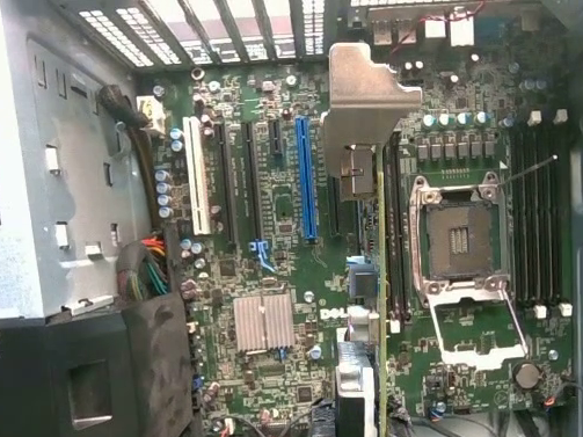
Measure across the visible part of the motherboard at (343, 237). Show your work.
Actual size ≈ 30.5 cm
Endpoints: (182, 260), (568, 206)
Apparent size = √((568 − 182)² + (260 − 206)²) = 390 px
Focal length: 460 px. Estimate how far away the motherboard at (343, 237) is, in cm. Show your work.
Distance from the camera = focal length × actual size ÷ apparent size = 460 × 30.5 ÷ 390 = 36.0 cm
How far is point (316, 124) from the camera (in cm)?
34.8
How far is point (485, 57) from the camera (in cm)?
34.6
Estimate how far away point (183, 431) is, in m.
0.331
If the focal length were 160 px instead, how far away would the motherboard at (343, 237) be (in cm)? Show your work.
Distance from the camera = focal length × actual size ÷ apparent size = 160 × 30.5 ÷ 390 = 12.5 cm
